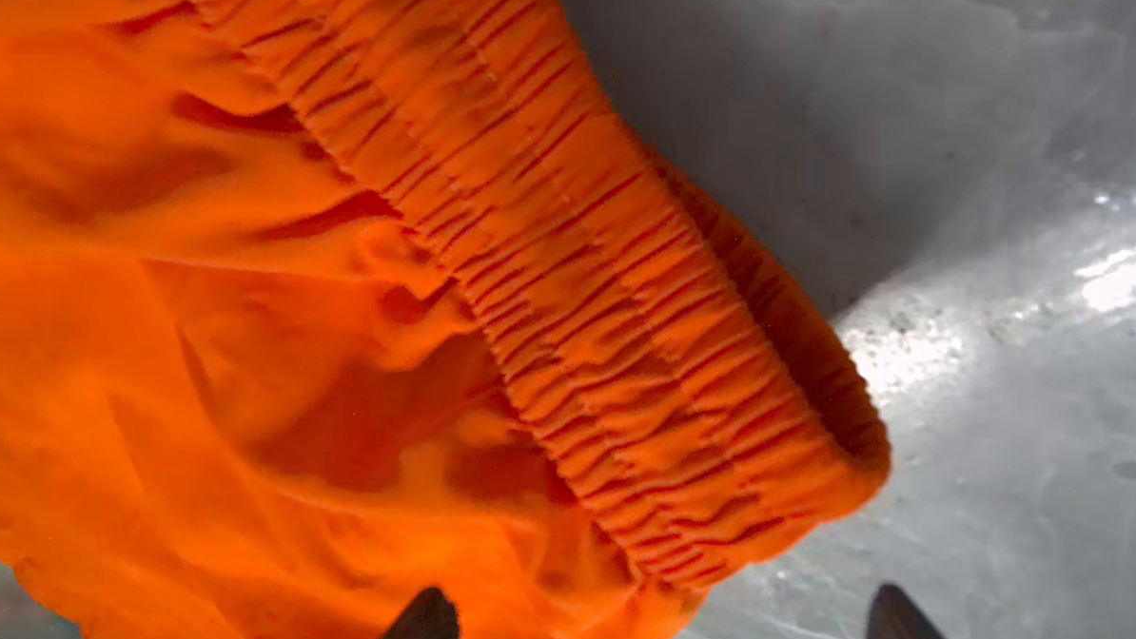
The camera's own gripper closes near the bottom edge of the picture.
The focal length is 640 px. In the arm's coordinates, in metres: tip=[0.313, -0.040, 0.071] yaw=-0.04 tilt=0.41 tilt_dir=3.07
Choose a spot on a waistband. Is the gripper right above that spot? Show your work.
Waistband: pixel (489, 176)
Where the gripper would land: (686, 530)
Gap right in the picture ~ -0.038 m
Gap up in the picture ~ 0.052 m
Picture right, in the arm's axes = (cos(yaw), sin(yaw)) = (cos(-0.04), sin(-0.04)) = (0.999, -0.040)
Picture up, in the arm's axes = (-sin(yaw), cos(yaw)) = (0.040, 0.999)
Move = gap right * picture right + gap up * picture up = -0.038 * (0.999, -0.040) + 0.052 * (0.040, 0.999) = (-0.036, 0.053) m
Goal = tip + move = (0.313, -0.040) + (-0.036, 0.053) = (0.277, 0.013) m
Distance to move = sqrt((-0.036)**2 + 0.053**2) = 0.064 m
Lined up (within 0.02 m)? 0.064 >= 0.02, so no
